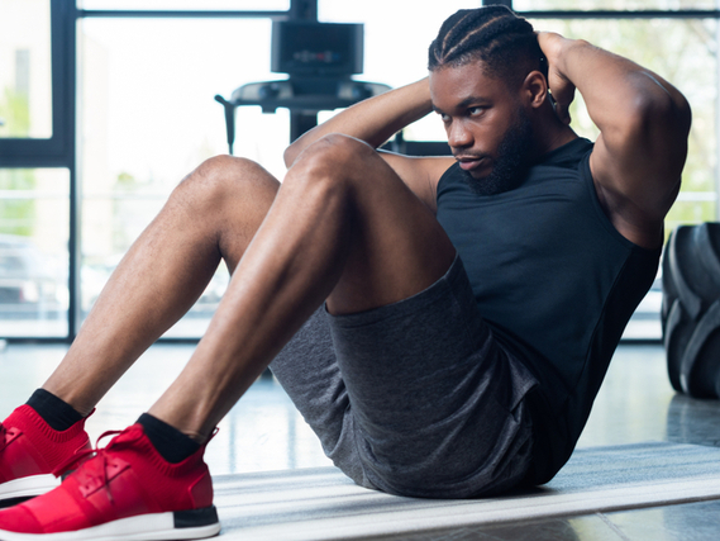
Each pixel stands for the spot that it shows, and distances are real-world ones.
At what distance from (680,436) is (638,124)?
0.96m

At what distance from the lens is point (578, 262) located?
0.98 m

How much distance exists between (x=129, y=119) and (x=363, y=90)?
1571 mm

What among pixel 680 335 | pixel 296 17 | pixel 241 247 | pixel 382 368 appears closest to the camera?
pixel 382 368

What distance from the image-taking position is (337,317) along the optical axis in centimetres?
86

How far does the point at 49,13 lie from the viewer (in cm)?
384

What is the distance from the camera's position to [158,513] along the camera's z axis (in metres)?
0.77

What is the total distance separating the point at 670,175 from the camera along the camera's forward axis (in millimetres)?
972

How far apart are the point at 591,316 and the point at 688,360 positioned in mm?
1414

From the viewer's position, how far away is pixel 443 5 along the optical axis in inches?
158

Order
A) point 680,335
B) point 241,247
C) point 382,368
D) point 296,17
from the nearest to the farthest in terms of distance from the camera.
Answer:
1. point 382,368
2. point 241,247
3. point 680,335
4. point 296,17

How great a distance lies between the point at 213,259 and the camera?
1.02 m

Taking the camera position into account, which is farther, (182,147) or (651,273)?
(182,147)

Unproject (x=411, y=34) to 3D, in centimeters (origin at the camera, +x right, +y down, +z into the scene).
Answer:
(27, -124, 397)

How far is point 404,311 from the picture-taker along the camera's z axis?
83cm

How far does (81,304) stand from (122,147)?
84 centimetres

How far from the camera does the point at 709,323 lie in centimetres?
212

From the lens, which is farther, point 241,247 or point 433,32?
point 433,32

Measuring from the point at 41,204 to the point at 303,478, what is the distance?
10.5ft

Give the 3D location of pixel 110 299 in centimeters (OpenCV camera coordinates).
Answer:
(-32, 4, 98)

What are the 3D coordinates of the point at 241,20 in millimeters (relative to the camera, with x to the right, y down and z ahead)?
(-619, -1295, 3915)

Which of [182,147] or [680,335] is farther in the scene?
[182,147]

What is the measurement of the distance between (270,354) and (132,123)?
3390 mm
